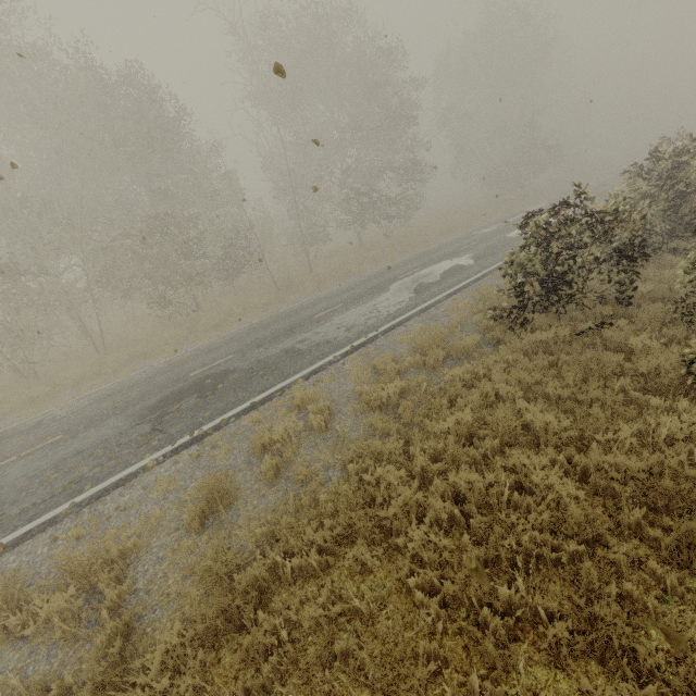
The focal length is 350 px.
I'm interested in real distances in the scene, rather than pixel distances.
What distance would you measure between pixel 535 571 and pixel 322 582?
2426mm

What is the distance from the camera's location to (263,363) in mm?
10586

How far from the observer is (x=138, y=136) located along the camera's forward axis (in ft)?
56.2

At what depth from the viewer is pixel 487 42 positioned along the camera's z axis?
3111 centimetres

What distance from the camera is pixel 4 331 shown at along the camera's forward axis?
15.3 meters

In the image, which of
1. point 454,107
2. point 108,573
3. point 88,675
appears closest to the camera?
point 88,675

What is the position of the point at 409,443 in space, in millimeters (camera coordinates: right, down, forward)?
(1116, 1728, 6320)

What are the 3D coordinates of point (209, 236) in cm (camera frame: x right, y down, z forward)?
(-778, -625, 1952)

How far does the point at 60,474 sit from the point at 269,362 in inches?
213

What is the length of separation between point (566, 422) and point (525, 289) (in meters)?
3.47

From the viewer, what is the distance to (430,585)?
394cm

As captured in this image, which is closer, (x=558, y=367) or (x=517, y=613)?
(x=517, y=613)

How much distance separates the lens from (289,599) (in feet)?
13.9

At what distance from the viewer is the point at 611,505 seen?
4.36 m

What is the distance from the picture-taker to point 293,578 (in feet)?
14.7

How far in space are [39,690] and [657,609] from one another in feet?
21.4

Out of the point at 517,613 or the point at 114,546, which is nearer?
the point at 517,613

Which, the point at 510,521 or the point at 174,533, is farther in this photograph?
the point at 174,533

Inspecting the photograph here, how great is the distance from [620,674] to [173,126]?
888 inches

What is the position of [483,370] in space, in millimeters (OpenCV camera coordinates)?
(2913, 480, 7488)

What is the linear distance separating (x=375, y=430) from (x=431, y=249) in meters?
17.1

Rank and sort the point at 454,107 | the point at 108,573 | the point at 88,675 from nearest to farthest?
the point at 88,675, the point at 108,573, the point at 454,107
